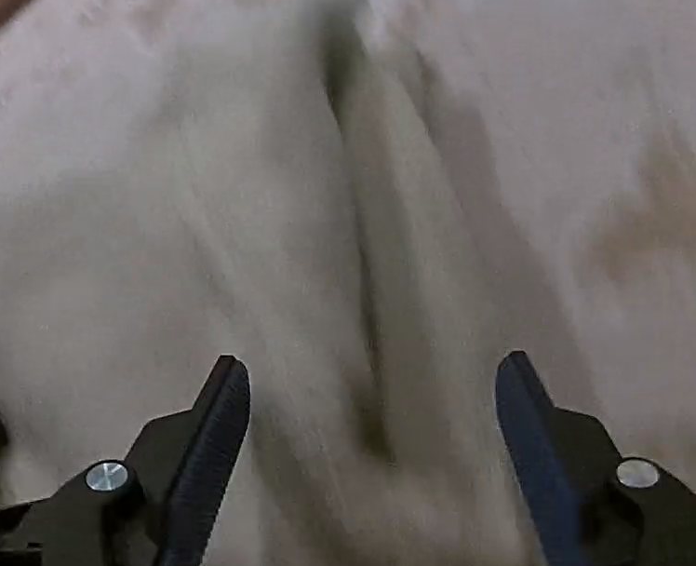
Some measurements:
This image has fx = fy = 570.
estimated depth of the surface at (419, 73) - 26.2 centimeters
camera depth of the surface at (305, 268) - 16.6 centimeters
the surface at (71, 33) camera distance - 55.0 centimeters
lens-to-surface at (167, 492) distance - 7.9 centimeters
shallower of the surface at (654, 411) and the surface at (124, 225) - The surface at (654, 411)
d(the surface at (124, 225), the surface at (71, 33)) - 49.0 centimeters
